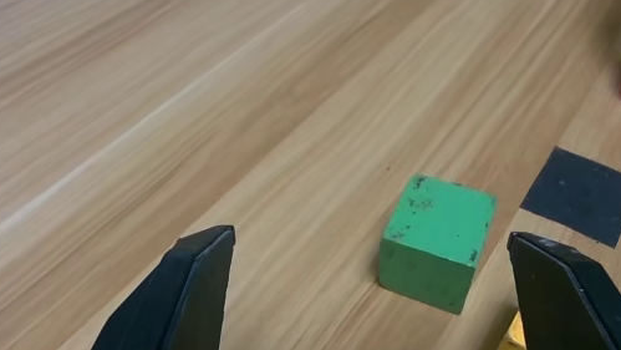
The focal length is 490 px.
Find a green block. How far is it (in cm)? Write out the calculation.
Position in the image: (434, 234)
Edges: (414, 298), (452, 183)
Span in the image = sqrt((452 - 414)^2 + (298 - 183)^2) = 121 px
Physical span ≈ 5.5 cm
Depth = focal length * physical span / span in the image = 490 * 5.5 / 121 = 22.3 cm
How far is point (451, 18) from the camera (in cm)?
37.9
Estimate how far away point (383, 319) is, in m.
0.223
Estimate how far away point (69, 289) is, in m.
0.240
